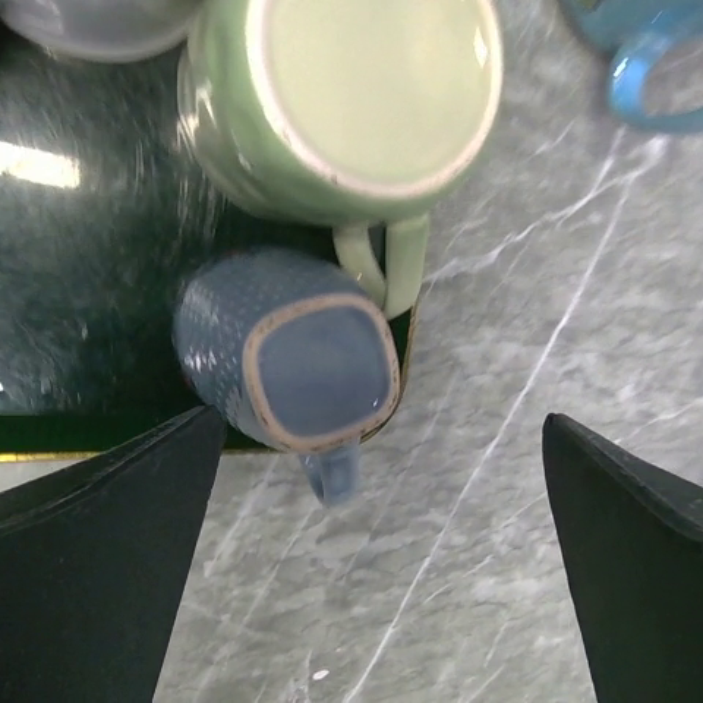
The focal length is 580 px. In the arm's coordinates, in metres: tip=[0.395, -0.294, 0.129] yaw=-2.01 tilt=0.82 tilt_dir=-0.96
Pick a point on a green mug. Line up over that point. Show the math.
Green mug: pixel (334, 113)
Going straight down, the gripper lands at: (356, 408)
Gap right in the image ≈ -0.007 m
Gap up in the image ≈ 0.078 m
Image right, in the arm's axes = (cos(yaw), sin(yaw)) = (cos(-2.01), sin(-2.01)) = (-0.425, -0.905)
Image up, in the arm's axes = (-sin(yaw), cos(yaw)) = (0.905, -0.425)
Move = gap right × image right + gap up × image up = -0.007 × (-0.425, -0.905) + 0.078 × (0.905, -0.425) = (0.074, -0.027) m
Goal = tip + move = (0.395, -0.294) + (0.074, -0.027) = (0.469, -0.321) m
Distance to move = √(0.074² + (-0.027)²) = 0.079 m
Lined up already (within 0.02 m)? 0.079 ≥ 0.02, so no
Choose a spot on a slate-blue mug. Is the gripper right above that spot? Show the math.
Slate-blue mug: pixel (284, 344)
Going straight down, the gripper lands at: (356, 408)
Gap right in the image ≈ -0.020 m
Gap up in the image ≈ 0.019 m
Image right, in the arm's axes = (cos(yaw), sin(yaw)) = (cos(-2.01), sin(-2.01)) = (-0.425, -0.905)
Image up, in the arm's axes = (-sin(yaw), cos(yaw)) = (0.905, -0.425)
Move = gap right × image right + gap up × image up = -0.020 × (-0.425, -0.905) + 0.019 × (0.905, -0.425) = (0.026, 0.010) m
Goal = tip + move = (0.395, -0.294) + (0.026, 0.010) = (0.421, -0.284) m
Distance to move = √(0.026² + 0.010²) = 0.028 m
Lined up (within 0.02 m)? 0.028 ≥ 0.02, so no
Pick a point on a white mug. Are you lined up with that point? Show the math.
White mug: pixel (93, 30)
Going straight down, the gripper lands at: (356, 408)
Gap right in the image ≈ -0.058 m
Gap up in the image ≈ 0.110 m
Image right, in the arm's axes = (cos(yaw), sin(yaw)) = (cos(-2.01), sin(-2.01)) = (-0.425, -0.905)
Image up, in the arm's axes = (-sin(yaw), cos(yaw)) = (0.905, -0.425)
Move = gap right × image right + gap up × image up = -0.058 × (-0.425, -0.905) + 0.110 × (0.905, -0.425) = (0.124, 0.006) m
Goal = tip + move = (0.395, -0.294) + (0.124, 0.006) = (0.519, -0.288) m
Distance to move = √(0.124² + 0.006²) = 0.124 m
Lined up (within 0.02 m)? 0.124 ≥ 0.02, so no
